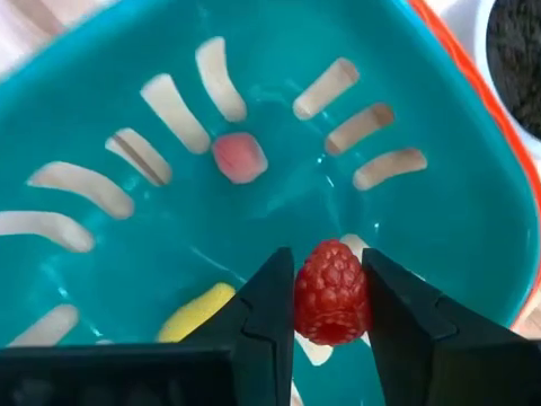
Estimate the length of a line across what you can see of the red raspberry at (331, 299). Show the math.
True size ≈ 2.8 cm
Endpoints: (331, 239), (331, 346)
Size in the image = 346 - 239 = 107 px
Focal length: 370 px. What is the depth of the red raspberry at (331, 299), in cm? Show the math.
Depth = focal length × true size / size in the image = 370 × 2.8 / 107 = 9.7 cm
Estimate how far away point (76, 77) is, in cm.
12.6
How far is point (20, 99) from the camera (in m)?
0.117
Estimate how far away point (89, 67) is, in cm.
12.6
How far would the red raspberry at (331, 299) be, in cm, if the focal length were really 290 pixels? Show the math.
Depth = focal length × true size / size in the image = 290 × 2.8 / 107 = 7.6 cm
